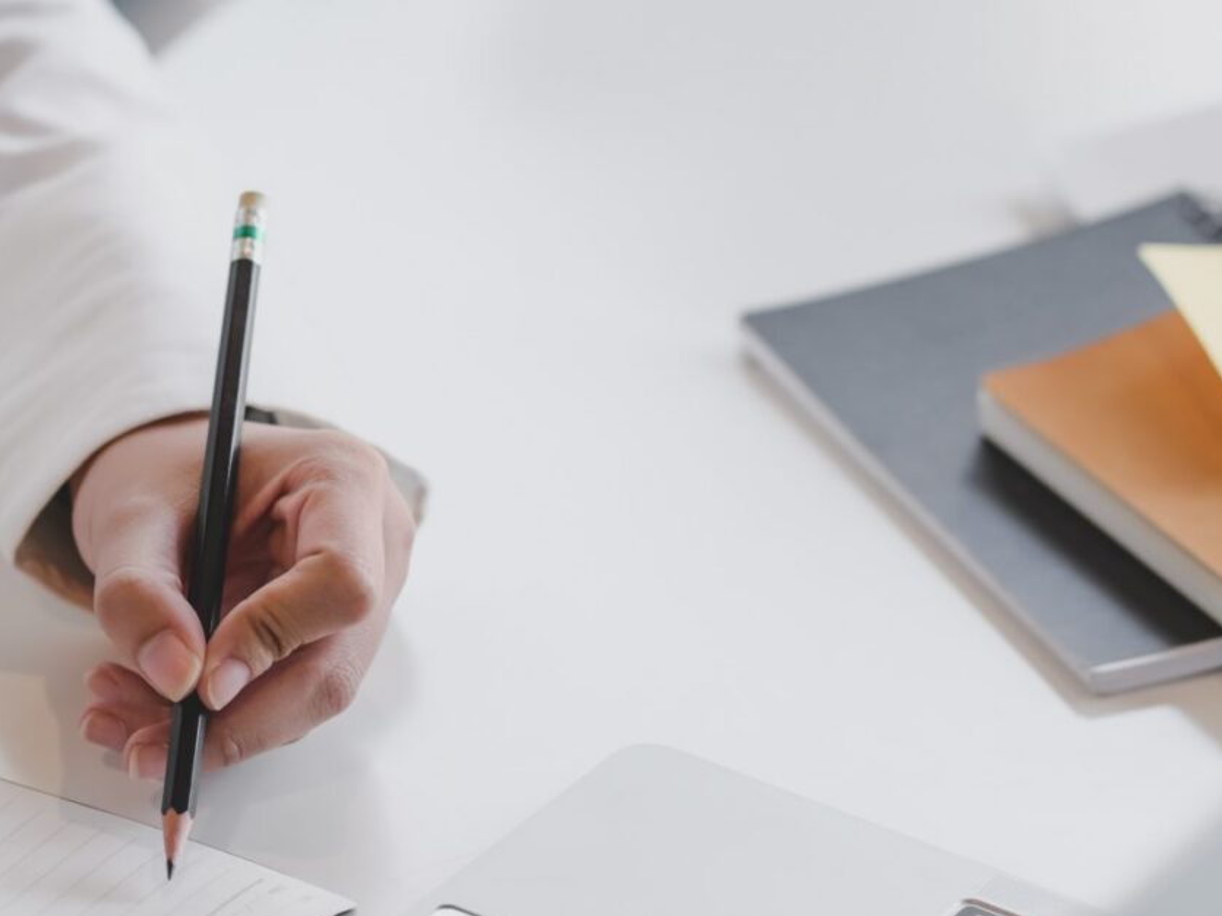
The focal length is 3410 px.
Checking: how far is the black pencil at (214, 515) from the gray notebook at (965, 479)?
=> ~20.7 cm.
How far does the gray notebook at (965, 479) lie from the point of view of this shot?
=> ~88.8 cm.
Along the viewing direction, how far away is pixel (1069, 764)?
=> ~80.3 cm.
